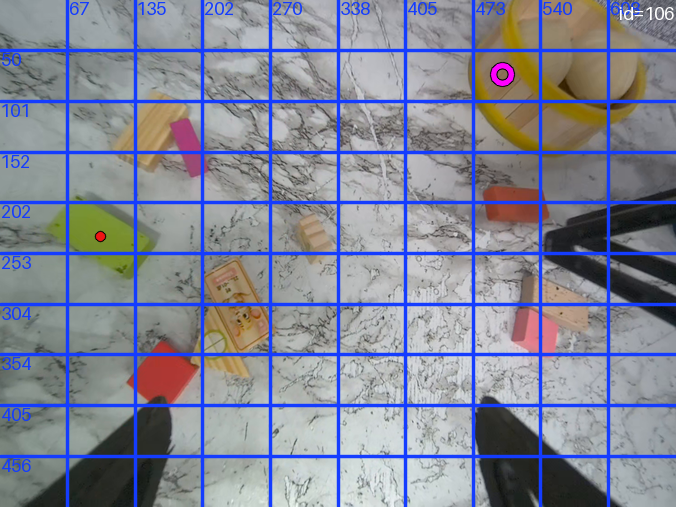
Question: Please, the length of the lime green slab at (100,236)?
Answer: 6.4 cm

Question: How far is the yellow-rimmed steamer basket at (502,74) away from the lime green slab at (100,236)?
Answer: 38.9 cm

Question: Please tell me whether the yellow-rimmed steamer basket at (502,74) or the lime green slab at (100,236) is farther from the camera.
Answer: The yellow-rimmed steamer basket

